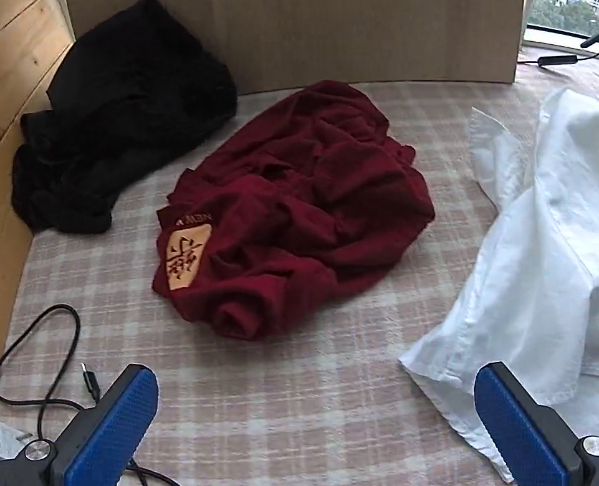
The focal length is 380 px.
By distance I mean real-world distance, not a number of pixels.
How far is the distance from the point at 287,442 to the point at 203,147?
291mm

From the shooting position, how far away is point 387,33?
38.9 centimetres

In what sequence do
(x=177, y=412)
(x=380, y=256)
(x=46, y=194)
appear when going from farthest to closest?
1. (x=46, y=194)
2. (x=380, y=256)
3. (x=177, y=412)

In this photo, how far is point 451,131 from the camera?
37.8cm

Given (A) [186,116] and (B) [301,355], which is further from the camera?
(A) [186,116]

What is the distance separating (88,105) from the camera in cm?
33.2

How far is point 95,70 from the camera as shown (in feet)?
1.108

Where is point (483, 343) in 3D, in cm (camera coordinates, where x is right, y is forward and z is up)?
(11.2, 20.7, -6.1)

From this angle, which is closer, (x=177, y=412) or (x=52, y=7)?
(x=177, y=412)

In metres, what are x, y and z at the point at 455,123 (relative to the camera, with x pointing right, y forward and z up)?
(0.173, 0.386, 0.135)

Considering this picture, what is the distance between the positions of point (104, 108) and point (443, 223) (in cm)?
34.2

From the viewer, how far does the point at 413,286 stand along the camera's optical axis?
0.897 feet

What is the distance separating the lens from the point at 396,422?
0.712ft

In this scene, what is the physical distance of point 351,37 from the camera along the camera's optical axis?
0.392m

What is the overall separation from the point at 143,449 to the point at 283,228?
18.0cm

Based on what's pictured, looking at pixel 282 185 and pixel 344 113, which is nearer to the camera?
pixel 282 185

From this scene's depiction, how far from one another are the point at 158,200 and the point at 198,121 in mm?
96

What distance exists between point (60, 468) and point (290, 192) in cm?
23.5

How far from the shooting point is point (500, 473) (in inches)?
7.30

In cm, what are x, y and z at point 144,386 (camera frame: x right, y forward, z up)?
(-4.4, 9.7, -4.0)

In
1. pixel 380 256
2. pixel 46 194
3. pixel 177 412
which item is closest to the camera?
pixel 177 412

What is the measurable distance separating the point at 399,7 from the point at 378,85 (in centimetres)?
10.3

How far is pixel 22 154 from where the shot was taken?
12.50 inches
